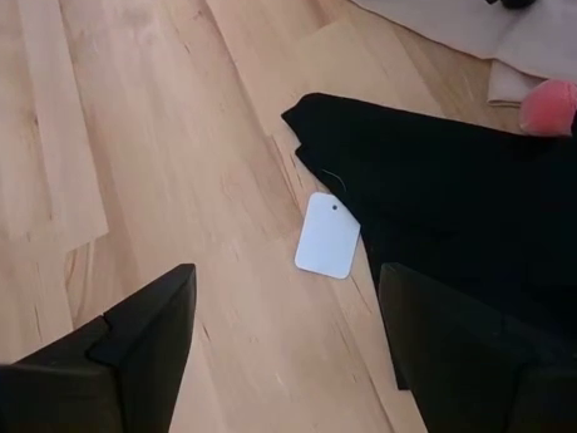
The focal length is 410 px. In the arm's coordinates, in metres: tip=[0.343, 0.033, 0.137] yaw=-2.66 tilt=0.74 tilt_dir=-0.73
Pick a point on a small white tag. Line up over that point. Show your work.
Small white tag: at (329, 236)
Spot straight below the gripper: (350, 319)
Error right in the image ~ -0.010 m
Error up in the image ~ 0.052 m
Image right, in the arm's axes = (cos(yaw), sin(yaw)) = (cos(-2.66), sin(-2.66)) = (-0.886, -0.463)
Image up, in the arm's axes = (-sin(yaw), cos(yaw)) = (0.463, -0.886)
Move = error right * image right + error up * image up = -0.010 * (-0.886, -0.463) + 0.052 * (0.463, -0.886) = (0.033, -0.041) m
New position = tip + move = (0.343, 0.033) + (0.033, -0.041) = (0.376, -0.008) m
Length of the move = sqrt(0.033**2 + (-0.041)**2) = 0.053 m
Lined up already (within 0.02 m)? 0.053 >= 0.02, so no
